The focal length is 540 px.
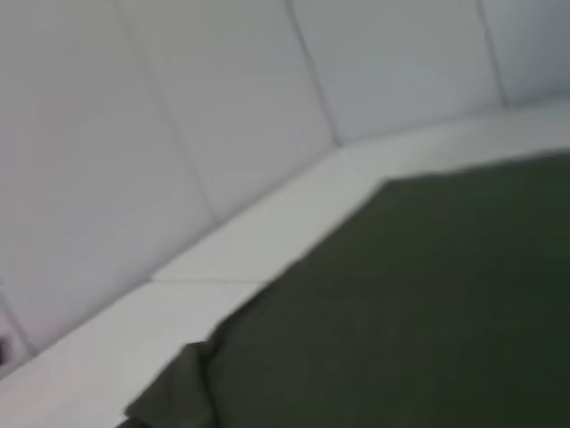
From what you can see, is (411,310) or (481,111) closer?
(411,310)

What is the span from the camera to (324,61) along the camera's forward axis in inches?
46.29

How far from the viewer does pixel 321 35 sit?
3.766ft

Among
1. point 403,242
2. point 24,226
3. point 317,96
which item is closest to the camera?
point 403,242

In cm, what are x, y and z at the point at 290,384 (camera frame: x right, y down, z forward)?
(0.1, 14.0, 44.6)

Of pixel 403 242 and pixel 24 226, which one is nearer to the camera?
pixel 403 242

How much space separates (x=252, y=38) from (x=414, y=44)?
32.2 cm

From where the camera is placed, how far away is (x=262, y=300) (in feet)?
2.052

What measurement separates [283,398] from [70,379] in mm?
342

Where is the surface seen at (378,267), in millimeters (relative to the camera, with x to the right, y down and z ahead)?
(96, 57, 581)

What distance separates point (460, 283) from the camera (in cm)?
48.2

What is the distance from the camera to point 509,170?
694 millimetres

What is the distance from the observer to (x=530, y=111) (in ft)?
2.998

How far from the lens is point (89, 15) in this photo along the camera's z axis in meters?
0.880

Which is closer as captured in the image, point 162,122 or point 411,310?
point 411,310

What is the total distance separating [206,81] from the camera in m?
1.028

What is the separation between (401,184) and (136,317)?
434 millimetres

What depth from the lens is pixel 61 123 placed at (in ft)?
2.771

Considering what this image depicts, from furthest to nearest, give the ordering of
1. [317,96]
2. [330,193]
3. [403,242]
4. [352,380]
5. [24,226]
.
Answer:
[317,96] > [330,193] > [24,226] > [403,242] > [352,380]

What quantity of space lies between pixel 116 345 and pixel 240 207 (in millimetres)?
446

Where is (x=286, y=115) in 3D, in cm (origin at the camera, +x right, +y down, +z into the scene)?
(-0.8, -21.5, 116.3)

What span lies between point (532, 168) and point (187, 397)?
1.590ft

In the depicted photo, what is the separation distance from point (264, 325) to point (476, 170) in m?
0.378
